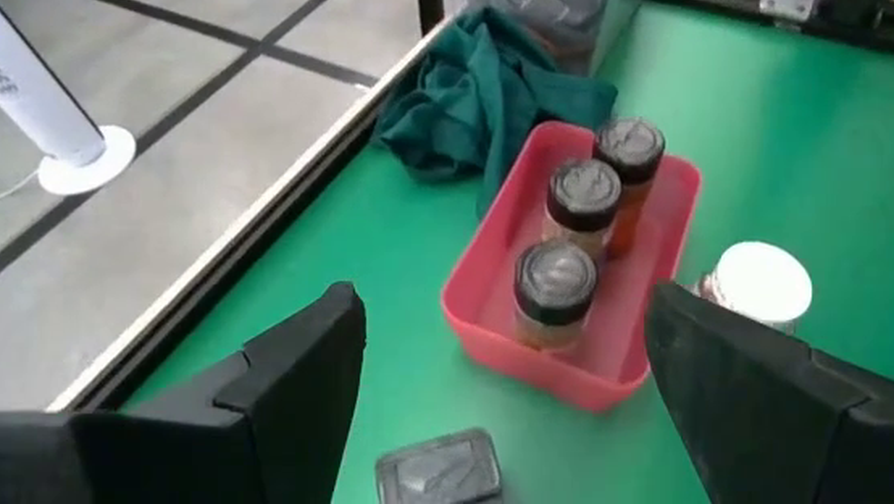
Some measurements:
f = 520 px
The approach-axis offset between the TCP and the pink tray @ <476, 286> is 9 in.
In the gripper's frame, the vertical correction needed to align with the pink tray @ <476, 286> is 5 in down.
